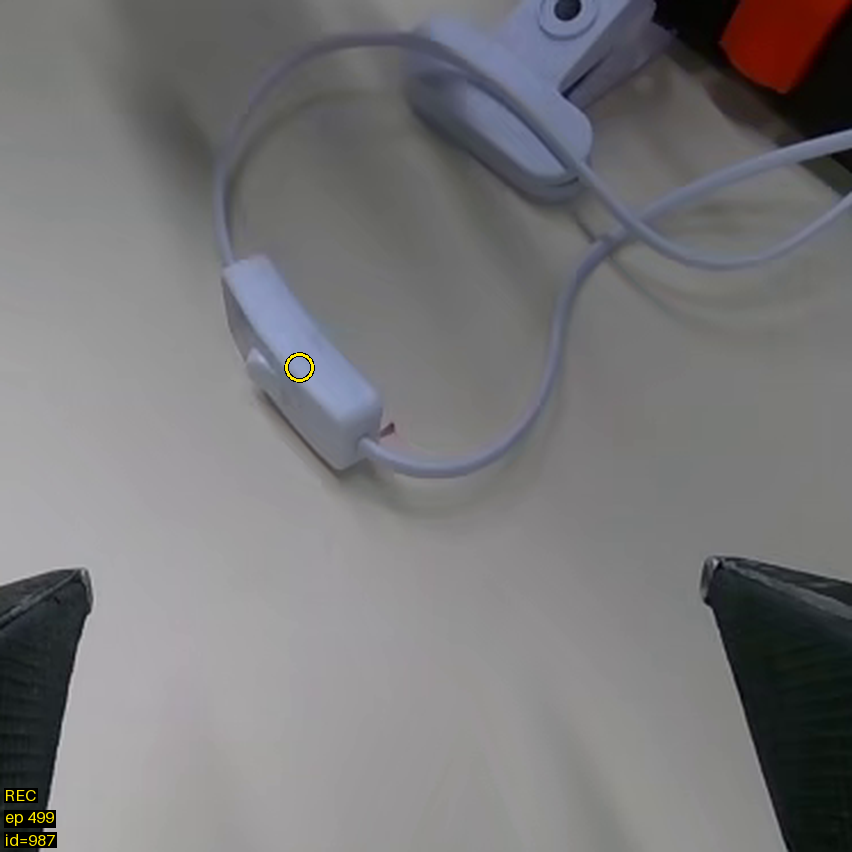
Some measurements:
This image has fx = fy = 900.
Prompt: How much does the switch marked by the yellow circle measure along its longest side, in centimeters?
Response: 5.6 centimetres.

